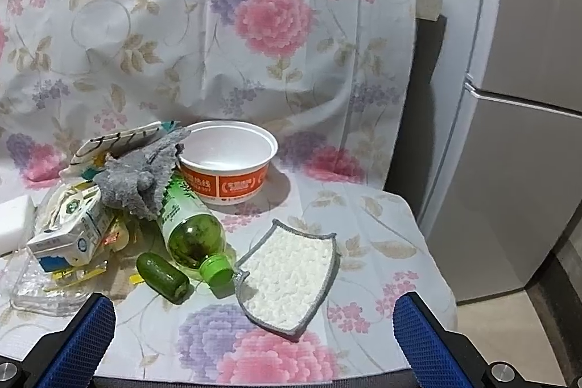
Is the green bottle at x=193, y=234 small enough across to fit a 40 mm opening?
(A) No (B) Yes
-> A
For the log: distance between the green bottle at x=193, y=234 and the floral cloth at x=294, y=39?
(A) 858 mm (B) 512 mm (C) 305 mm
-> C
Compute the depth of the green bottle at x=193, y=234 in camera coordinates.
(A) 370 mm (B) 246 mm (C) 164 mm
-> A
